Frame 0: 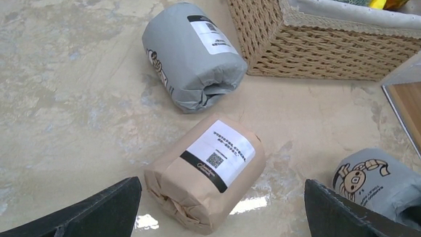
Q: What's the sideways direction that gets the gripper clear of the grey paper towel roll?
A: Right
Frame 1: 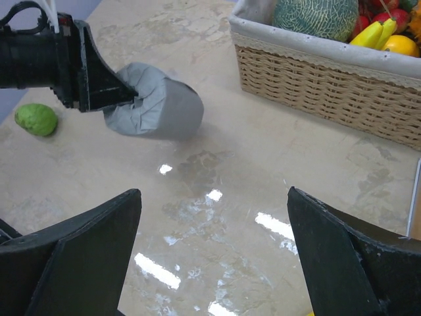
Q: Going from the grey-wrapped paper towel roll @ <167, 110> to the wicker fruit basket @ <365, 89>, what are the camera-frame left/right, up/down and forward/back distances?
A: 28 centimeters right / 4 centimeters up / 3 centimeters forward
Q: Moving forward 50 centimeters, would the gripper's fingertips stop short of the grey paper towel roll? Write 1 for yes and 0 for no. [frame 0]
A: 0
